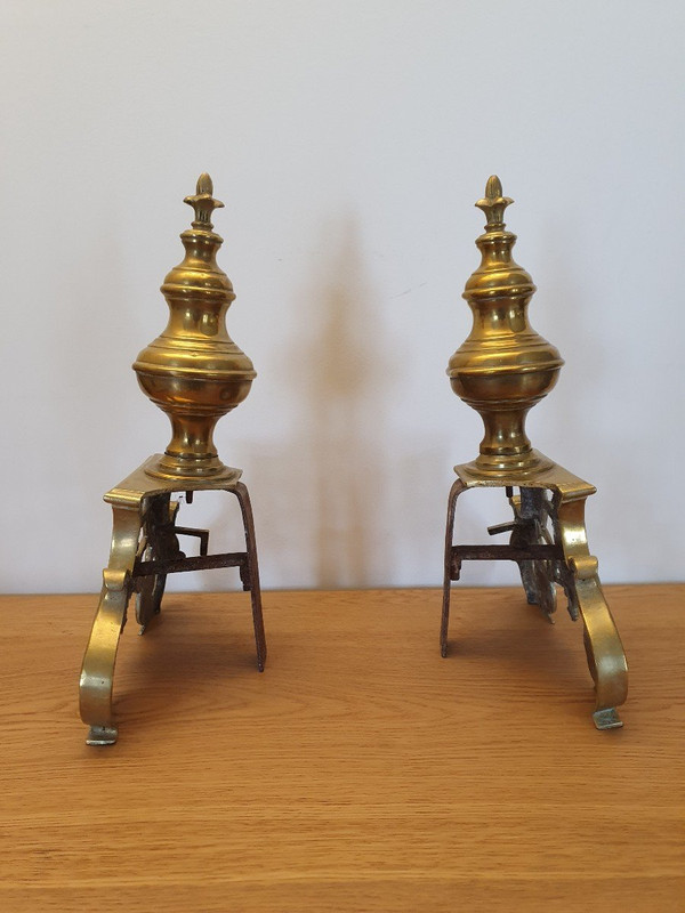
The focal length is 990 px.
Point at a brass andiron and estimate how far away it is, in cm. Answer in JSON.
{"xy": [185, 467], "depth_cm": 55.5}
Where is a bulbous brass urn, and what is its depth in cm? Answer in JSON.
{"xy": [195, 353], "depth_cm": 53.1}
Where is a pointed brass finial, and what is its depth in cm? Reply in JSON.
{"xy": [203, 202], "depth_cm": 54.4}
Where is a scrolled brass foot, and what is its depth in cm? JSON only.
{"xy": [109, 629], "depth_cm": 51.3}
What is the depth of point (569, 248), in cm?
68.0
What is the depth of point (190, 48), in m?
0.651
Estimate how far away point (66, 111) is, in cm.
65.9
